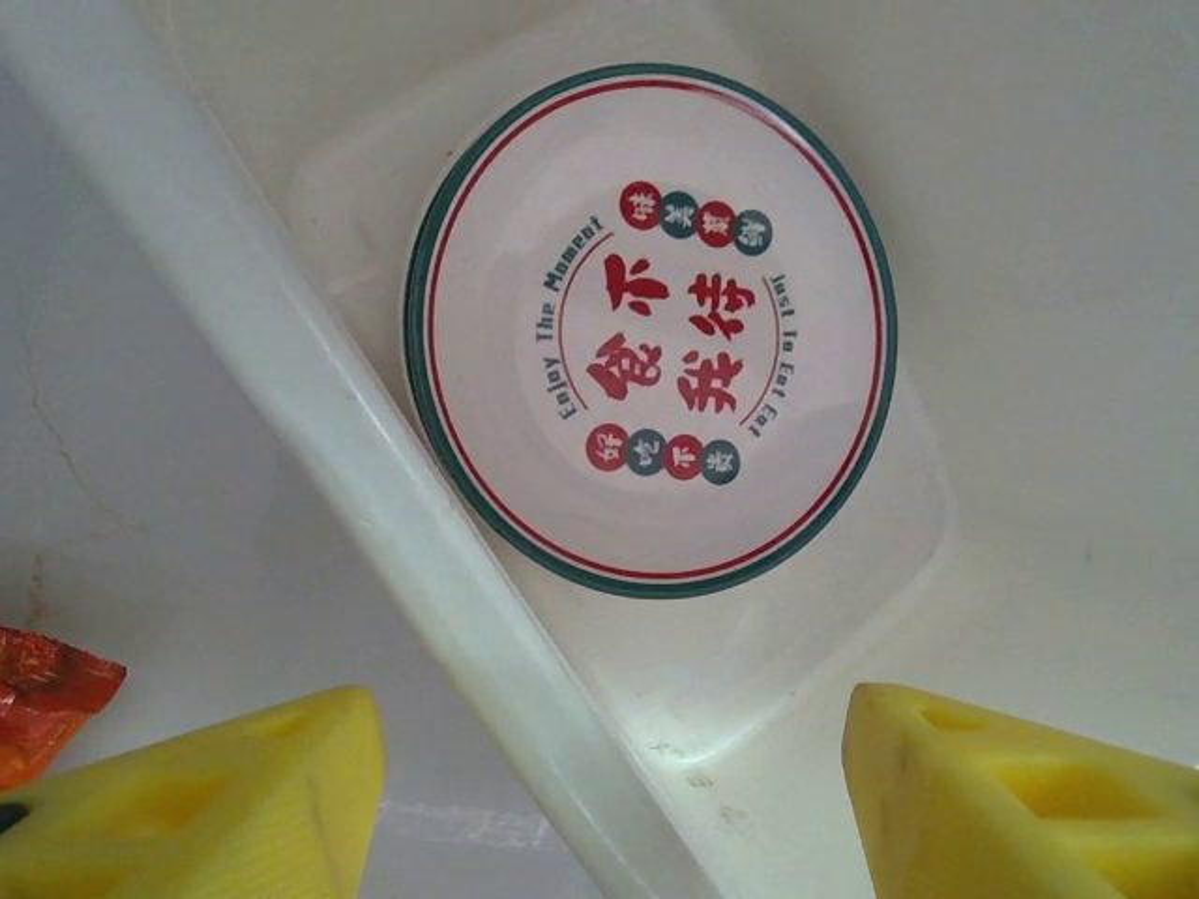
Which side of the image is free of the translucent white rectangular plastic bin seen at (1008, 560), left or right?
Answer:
Left
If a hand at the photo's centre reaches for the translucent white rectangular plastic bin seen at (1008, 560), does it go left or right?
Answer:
Right
